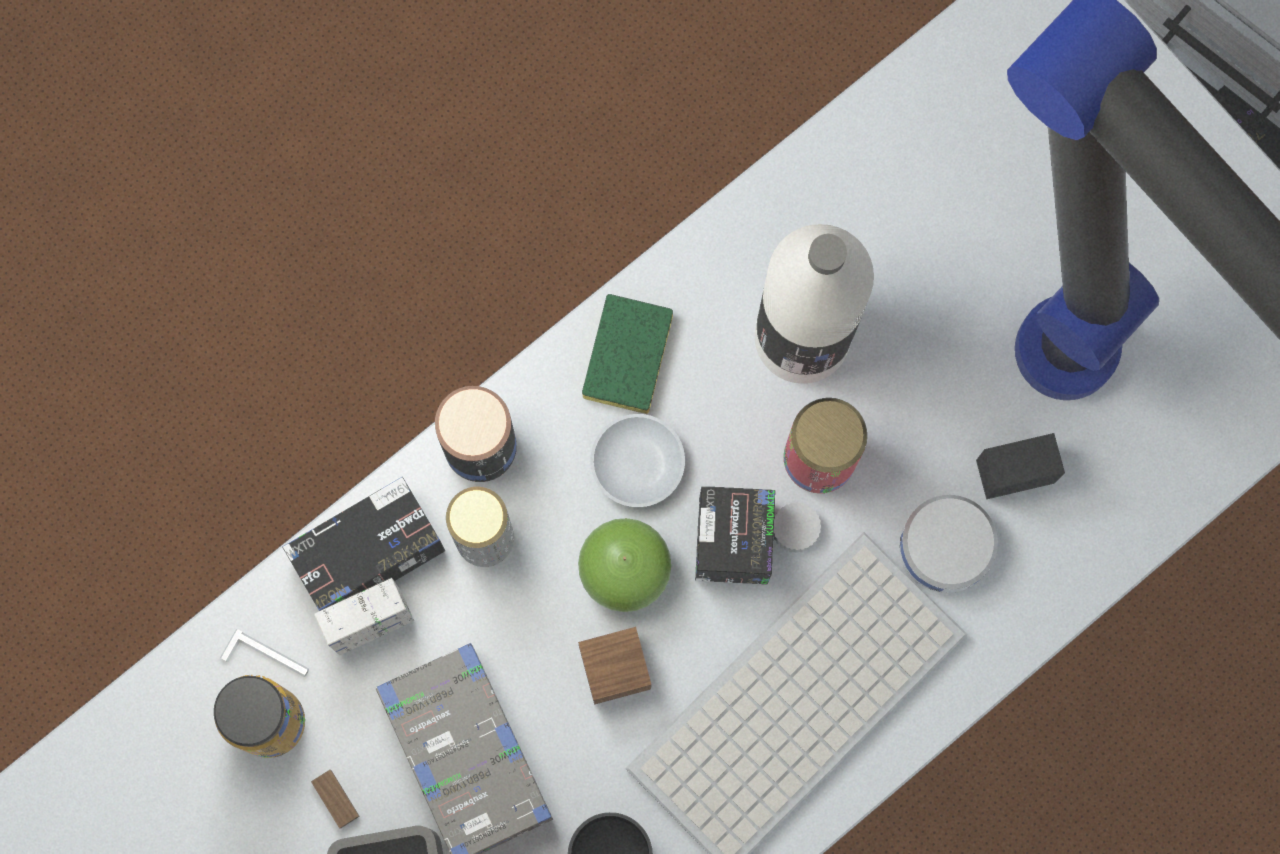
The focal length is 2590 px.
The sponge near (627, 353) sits 234 cm from the camera.
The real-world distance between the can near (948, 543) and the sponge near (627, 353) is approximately 34 cm.
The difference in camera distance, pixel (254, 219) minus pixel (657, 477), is 97 cm.
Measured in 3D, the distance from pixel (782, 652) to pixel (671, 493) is 18 cm.
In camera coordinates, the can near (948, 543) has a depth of 230 cm.
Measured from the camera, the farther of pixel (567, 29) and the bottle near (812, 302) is pixel (567, 29).
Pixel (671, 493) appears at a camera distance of 235 cm.
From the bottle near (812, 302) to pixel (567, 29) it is 134 cm.
